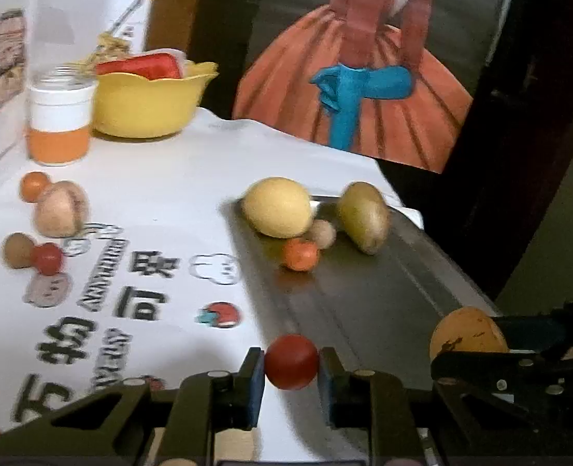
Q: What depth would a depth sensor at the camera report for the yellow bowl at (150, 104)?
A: ~442 mm.
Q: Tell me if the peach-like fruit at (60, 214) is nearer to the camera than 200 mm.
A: No.
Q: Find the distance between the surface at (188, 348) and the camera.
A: ~225 mm.
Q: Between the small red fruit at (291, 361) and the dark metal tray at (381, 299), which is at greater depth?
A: The dark metal tray.
